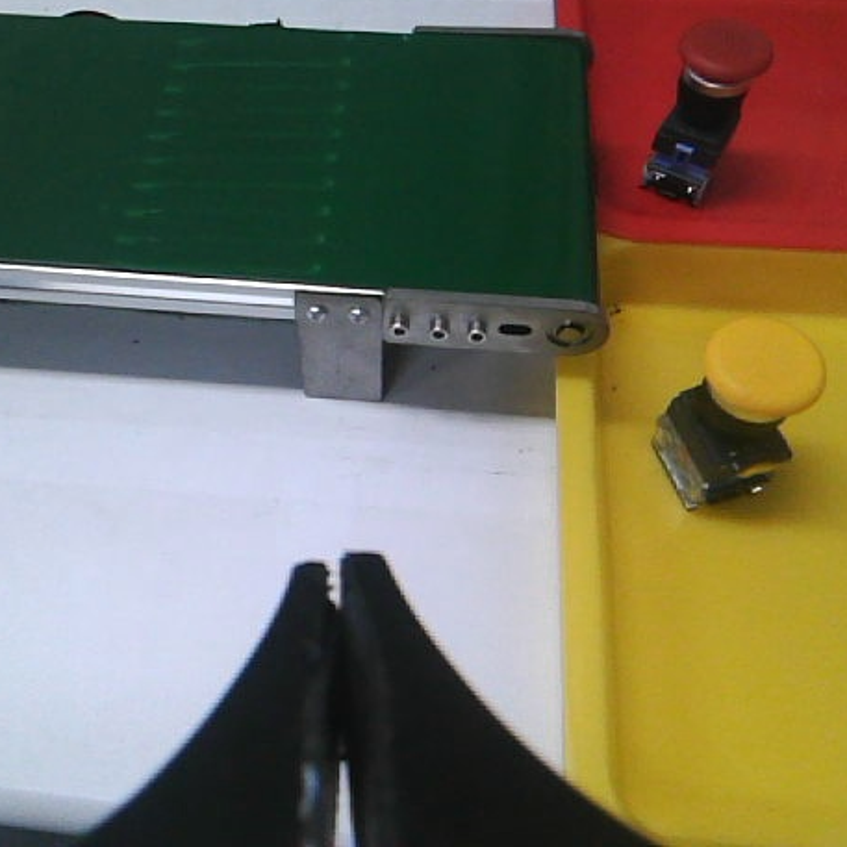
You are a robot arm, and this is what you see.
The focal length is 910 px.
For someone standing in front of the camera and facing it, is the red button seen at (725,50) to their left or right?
left
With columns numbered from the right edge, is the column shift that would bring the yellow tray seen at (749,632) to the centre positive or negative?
positive
